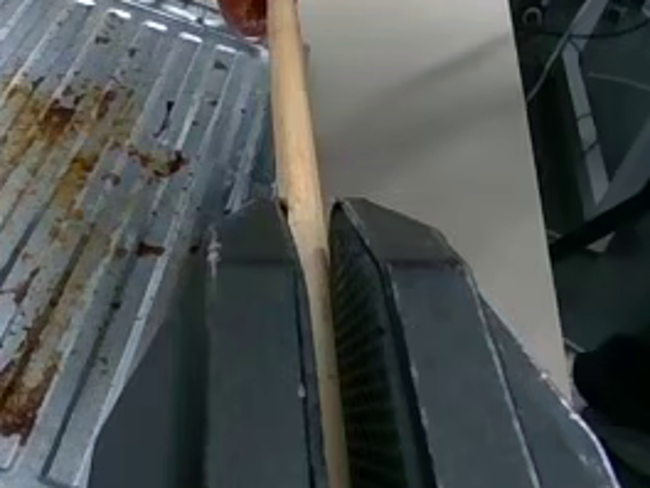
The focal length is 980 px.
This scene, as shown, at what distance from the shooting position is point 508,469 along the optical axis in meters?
0.064

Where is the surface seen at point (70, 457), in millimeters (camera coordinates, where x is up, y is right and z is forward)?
(-39, -47, 177)

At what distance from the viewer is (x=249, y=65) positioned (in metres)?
0.309

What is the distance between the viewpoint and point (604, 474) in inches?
2.64

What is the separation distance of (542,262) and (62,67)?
0.487ft

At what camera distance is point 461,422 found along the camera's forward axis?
2.61 inches

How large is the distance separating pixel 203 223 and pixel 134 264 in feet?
0.082

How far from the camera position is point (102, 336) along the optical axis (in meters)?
0.203

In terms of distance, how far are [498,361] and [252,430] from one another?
0.75 inches

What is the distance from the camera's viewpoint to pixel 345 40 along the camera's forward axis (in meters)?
0.362

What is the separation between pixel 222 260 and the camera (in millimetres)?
79

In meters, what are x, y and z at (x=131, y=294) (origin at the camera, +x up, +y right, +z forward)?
(-0.011, -0.043, 0.215)

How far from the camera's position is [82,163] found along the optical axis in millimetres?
244

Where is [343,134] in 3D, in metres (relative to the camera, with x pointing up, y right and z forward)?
(0.034, 0.005, 0.306)

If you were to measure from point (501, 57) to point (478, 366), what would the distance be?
33.7cm

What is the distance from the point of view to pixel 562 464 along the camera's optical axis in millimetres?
66

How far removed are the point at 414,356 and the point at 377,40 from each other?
0.313 meters
